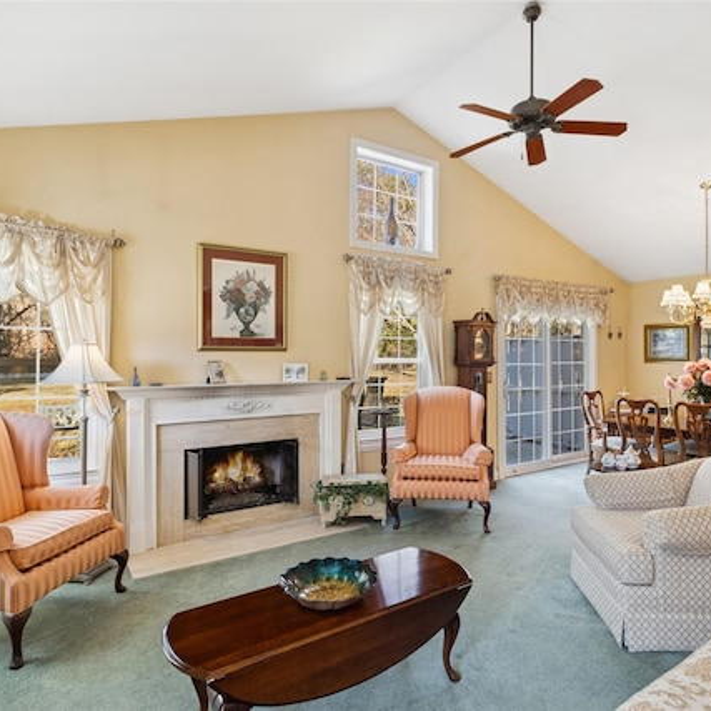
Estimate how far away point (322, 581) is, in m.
1.927
